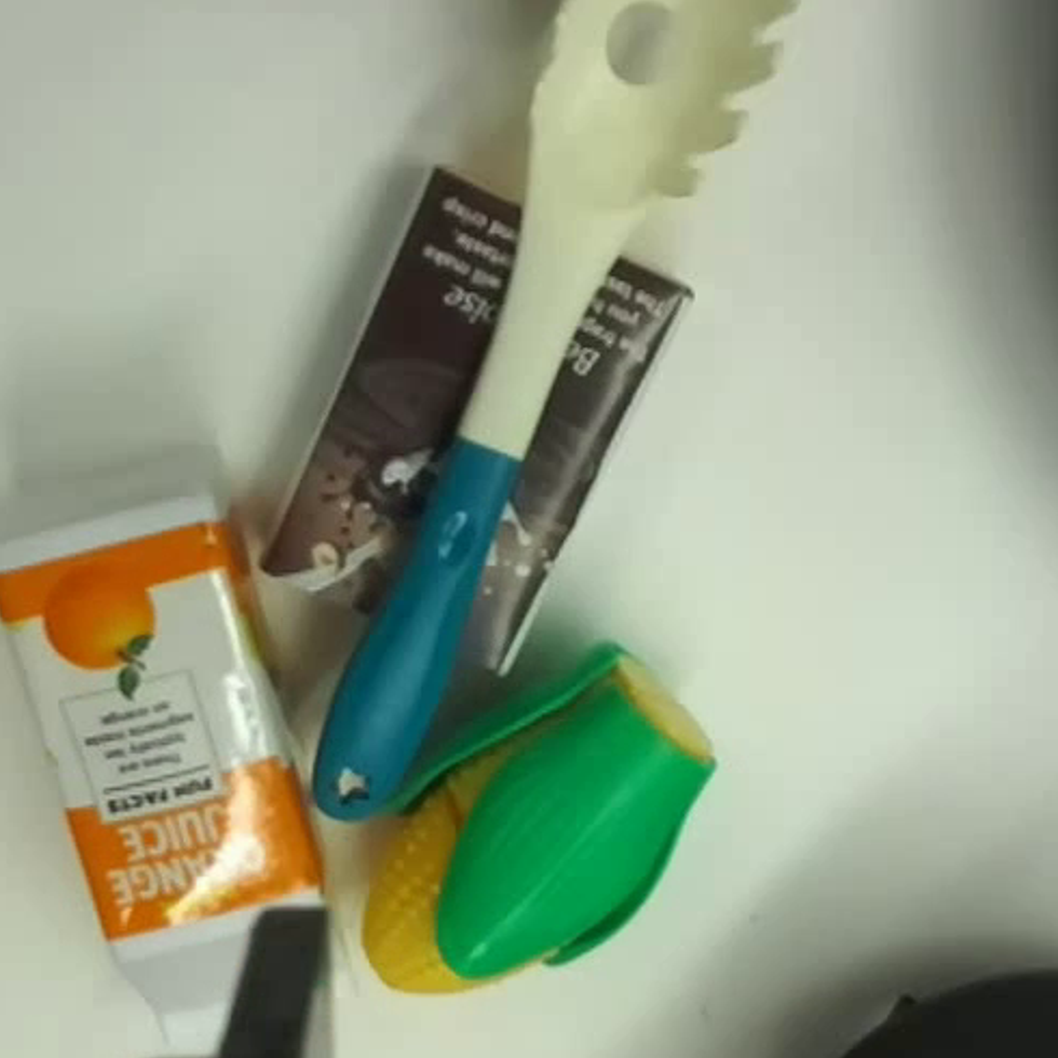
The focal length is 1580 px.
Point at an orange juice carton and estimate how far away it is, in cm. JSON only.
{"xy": [126, 601], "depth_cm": 24.7}
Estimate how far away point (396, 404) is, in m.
0.264
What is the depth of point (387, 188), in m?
0.273
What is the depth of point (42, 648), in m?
0.249
